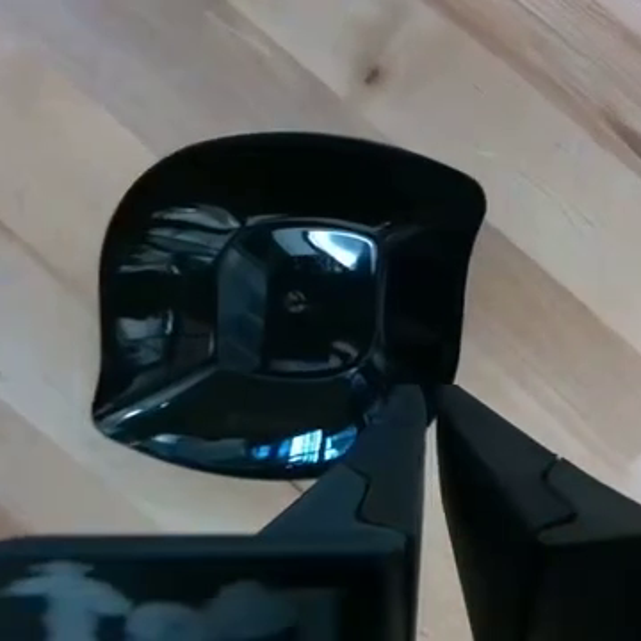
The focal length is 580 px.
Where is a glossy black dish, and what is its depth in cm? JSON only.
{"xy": [291, 239], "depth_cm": 14.7}
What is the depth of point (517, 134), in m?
0.147
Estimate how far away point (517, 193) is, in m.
0.149
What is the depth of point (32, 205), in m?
0.162
